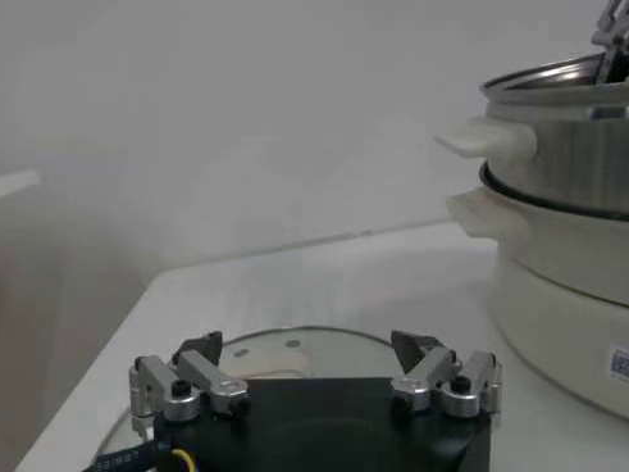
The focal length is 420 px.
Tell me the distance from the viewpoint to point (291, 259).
About 65.5 cm
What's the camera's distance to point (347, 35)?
About 58.9 cm
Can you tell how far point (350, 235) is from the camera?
About 69.4 cm
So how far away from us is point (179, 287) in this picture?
About 63.2 cm
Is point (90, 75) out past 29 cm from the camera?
Yes
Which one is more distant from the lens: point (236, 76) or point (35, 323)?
Point (35, 323)
